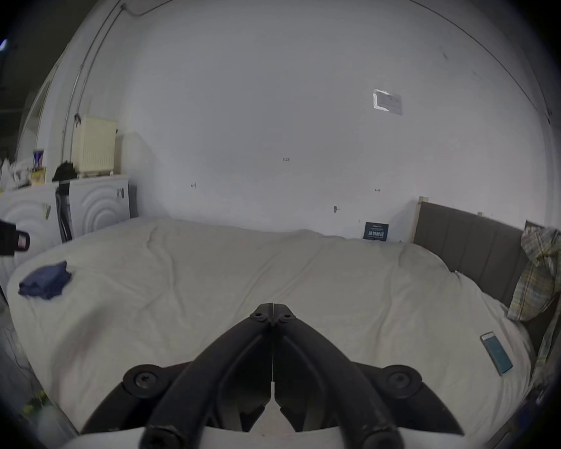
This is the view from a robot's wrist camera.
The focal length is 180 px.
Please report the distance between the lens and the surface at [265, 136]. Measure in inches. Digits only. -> 42.3
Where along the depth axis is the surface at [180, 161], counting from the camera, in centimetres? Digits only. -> 116.4
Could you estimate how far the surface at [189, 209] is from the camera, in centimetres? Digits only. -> 123.4
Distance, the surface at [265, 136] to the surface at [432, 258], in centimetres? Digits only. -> 119.4
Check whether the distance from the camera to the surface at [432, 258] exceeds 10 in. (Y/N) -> Y.
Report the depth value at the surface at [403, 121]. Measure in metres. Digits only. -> 0.944
